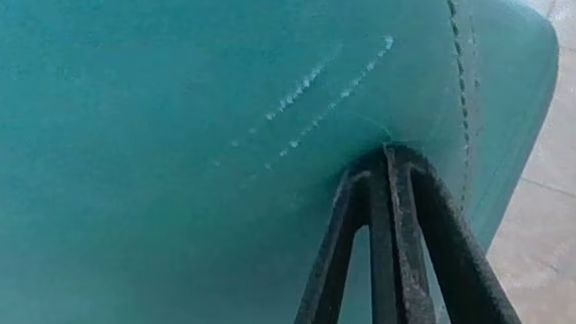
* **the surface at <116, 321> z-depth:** 0.161 m
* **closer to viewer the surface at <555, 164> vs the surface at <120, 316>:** the surface at <120, 316>
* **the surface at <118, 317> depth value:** 0.160 m
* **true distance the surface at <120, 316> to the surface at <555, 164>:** 1.218 m
